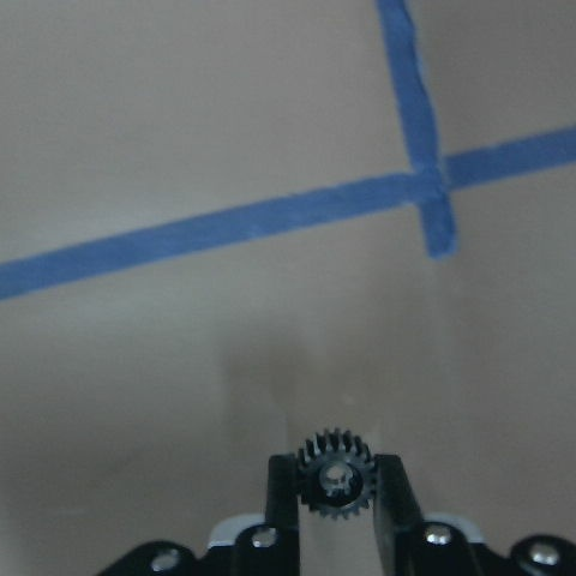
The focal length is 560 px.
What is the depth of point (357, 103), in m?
0.155
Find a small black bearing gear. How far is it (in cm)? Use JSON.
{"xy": [337, 467], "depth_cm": 14.2}
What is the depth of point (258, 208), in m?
0.160
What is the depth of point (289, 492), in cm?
13.0
